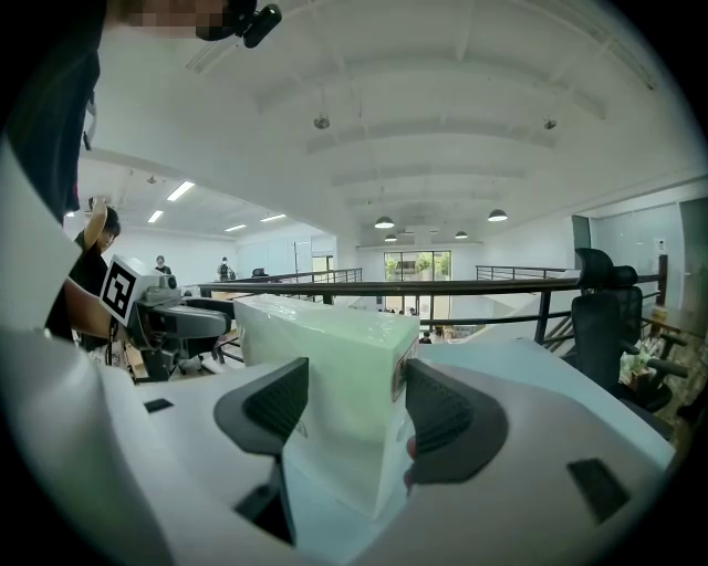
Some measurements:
Which one is deeper in the image, the spot at (281,293) or the spot at (210,227)? -> spot at (210,227)
What's the depth to the spot at (367,287), in metres? Digits only. -> 0.97
Can you measure the spot at (427,190) to the spot at (402,171), in metres? Digits only. -> 1.30
